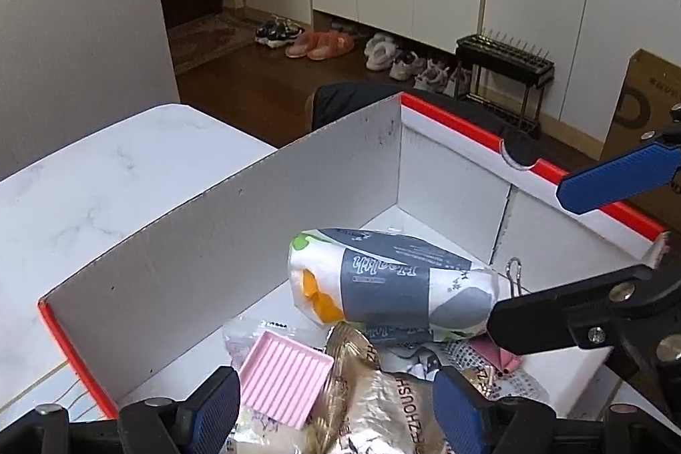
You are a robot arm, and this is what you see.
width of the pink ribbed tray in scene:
42 millimetres
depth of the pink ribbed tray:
259 millimetres
